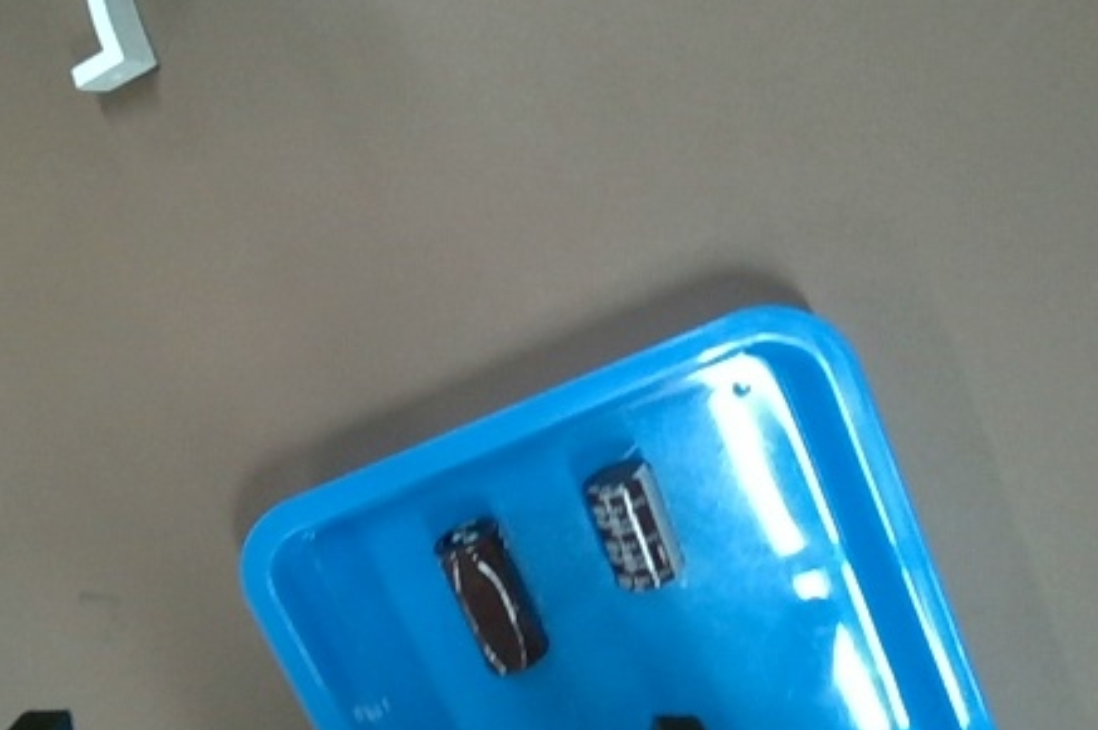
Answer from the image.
Prompt: Which half of the photo, right or left, would you crop off to keep the part of the blue tray at (804, 633)?
(a) right
(b) left
Response: (b) left

Prompt: Would someone who claims the blue tray at (804, 633) lies right of the image centre be mistaken?
(a) no
(b) yes
Response: (a) no

